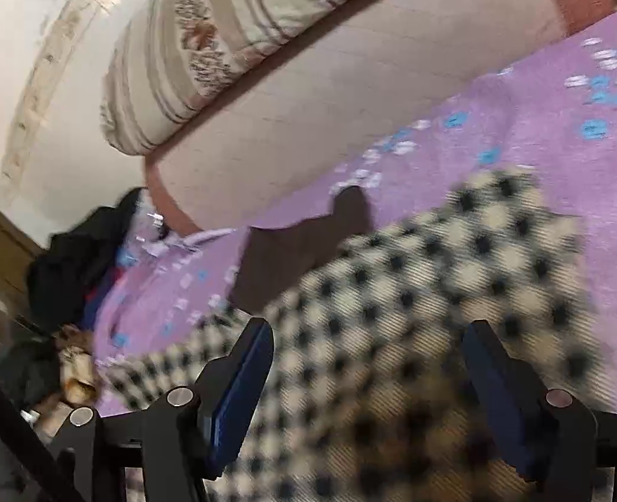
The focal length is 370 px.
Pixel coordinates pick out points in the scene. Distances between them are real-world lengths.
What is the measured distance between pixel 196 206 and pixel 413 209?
1.284 ft

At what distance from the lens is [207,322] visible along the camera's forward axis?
39.9 centimetres

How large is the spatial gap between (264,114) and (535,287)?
39.3cm

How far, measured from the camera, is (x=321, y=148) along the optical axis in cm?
46.3

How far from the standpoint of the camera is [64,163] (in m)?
0.926

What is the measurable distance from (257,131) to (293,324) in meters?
0.299

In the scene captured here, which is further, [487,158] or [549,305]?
[487,158]

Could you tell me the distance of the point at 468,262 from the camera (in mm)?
211

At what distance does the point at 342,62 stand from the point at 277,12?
10.0 cm

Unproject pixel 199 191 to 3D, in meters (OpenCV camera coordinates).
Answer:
(-0.176, -0.092, 0.559)

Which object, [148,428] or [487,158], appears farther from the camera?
[487,158]

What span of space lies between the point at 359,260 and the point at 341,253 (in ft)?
0.070

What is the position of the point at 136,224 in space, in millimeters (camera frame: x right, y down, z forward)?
(-399, -54, 772)

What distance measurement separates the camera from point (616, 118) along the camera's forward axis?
195mm

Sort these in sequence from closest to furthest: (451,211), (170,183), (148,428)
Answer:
(148,428)
(451,211)
(170,183)

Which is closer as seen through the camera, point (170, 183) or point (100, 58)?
point (170, 183)

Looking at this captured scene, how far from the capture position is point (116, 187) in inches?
38.25

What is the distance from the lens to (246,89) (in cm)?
44.2

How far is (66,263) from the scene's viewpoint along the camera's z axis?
2.509ft

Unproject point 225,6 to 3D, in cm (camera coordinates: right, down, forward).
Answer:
(-11.9, -30.5, 38.1)

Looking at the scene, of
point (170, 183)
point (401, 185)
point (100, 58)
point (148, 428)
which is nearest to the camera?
point (148, 428)

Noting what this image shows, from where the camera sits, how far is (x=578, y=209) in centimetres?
19.2

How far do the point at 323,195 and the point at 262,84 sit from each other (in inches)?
6.53
